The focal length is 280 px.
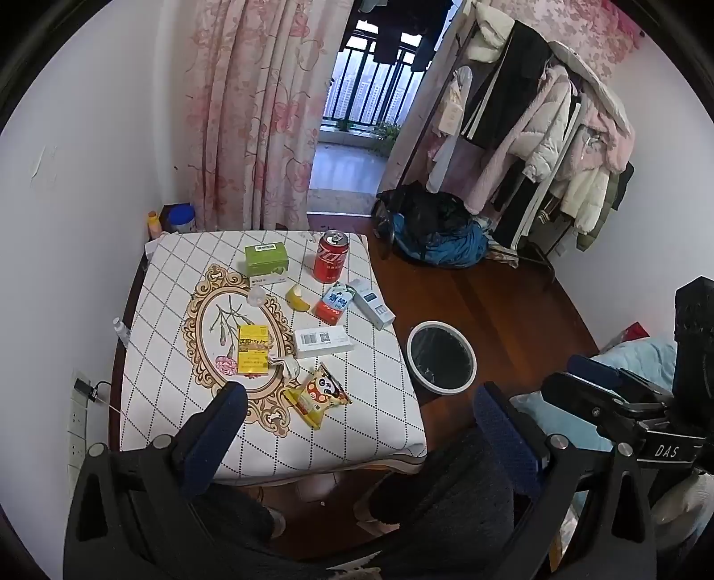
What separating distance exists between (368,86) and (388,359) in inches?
97.02

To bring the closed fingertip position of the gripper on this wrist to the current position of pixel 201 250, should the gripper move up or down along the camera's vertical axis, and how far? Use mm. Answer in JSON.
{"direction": "up", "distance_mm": 158}

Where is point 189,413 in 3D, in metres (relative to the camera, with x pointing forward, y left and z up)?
(0.350, 0.265, -0.174)

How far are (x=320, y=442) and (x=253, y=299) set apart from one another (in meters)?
0.298

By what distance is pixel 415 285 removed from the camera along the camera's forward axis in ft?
4.283

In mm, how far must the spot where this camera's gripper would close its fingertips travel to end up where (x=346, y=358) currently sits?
369

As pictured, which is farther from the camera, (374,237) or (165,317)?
(374,237)

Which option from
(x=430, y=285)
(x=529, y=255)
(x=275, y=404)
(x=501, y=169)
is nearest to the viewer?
(x=275, y=404)

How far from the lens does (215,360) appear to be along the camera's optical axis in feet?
1.377

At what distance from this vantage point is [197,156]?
769mm

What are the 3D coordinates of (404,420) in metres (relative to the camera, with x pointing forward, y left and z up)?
(0.447, -0.083, -0.206)

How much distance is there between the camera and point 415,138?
43.38 inches

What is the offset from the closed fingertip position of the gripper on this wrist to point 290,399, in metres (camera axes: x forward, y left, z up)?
(0.287, 0.109, -0.120)

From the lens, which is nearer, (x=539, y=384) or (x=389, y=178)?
(x=539, y=384)

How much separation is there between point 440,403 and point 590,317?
1.522 metres

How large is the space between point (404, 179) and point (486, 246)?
60.3cm

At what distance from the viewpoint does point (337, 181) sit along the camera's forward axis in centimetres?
177.1

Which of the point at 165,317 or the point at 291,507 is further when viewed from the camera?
the point at 291,507

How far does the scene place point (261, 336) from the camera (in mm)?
475

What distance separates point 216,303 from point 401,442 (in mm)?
429

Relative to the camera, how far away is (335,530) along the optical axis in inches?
24.11

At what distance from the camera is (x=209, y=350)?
1.400 feet

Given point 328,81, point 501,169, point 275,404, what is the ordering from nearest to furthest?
point 275,404 < point 328,81 < point 501,169

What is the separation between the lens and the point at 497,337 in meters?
1.248

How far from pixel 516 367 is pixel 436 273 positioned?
64.4cm

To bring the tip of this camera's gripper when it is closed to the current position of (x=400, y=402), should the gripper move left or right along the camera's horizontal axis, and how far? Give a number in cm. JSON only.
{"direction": "right", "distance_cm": 7.7}

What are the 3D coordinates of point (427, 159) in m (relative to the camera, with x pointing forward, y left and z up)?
(1.199, -0.345, 0.714)
